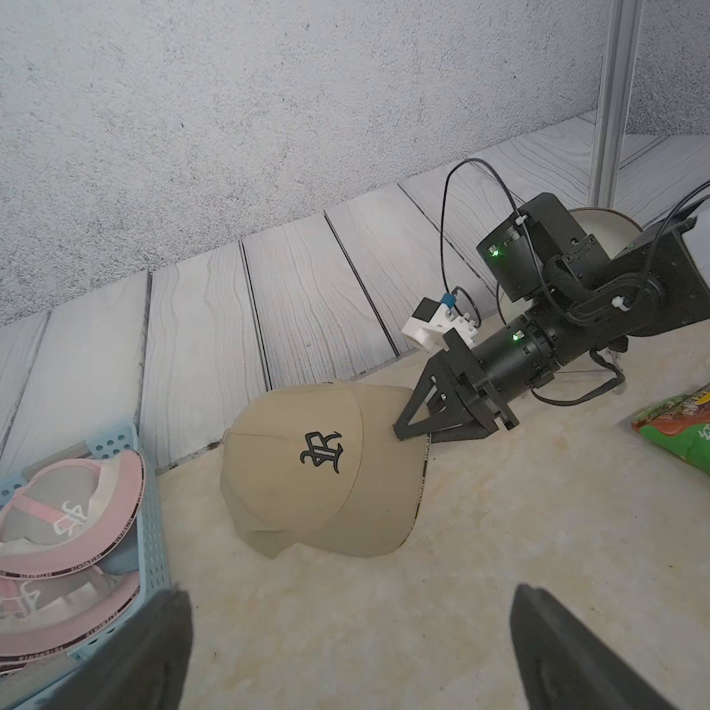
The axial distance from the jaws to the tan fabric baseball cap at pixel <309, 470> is 0.251 metres.
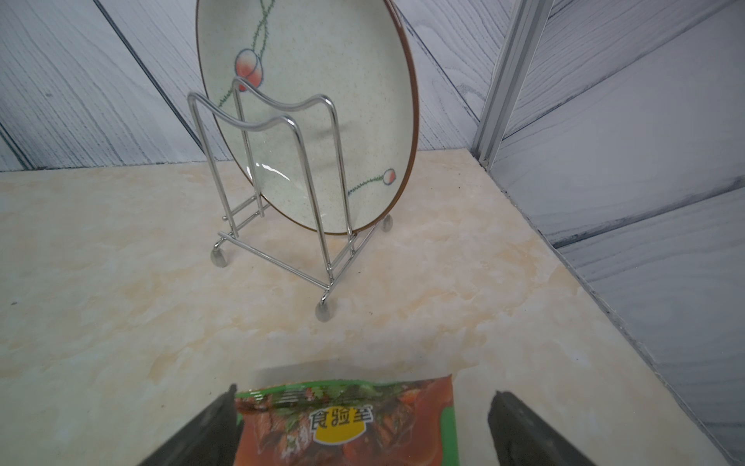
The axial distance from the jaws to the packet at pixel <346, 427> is 0.014 metres.
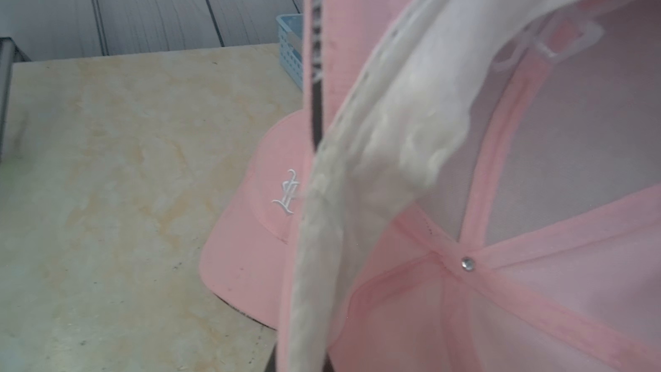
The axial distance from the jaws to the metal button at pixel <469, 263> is 0.083 metres.
